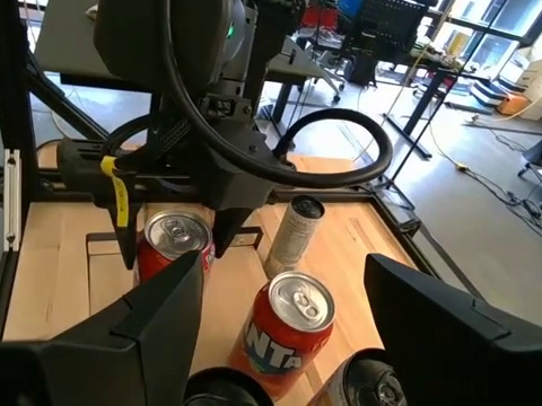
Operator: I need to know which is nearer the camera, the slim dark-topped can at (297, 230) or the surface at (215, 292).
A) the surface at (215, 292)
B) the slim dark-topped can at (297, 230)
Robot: A
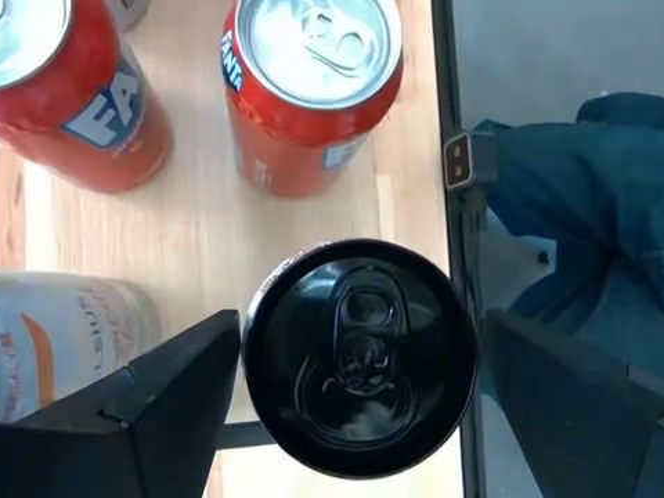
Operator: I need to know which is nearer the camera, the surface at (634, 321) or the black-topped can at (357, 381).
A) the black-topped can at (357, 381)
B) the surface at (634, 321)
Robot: A
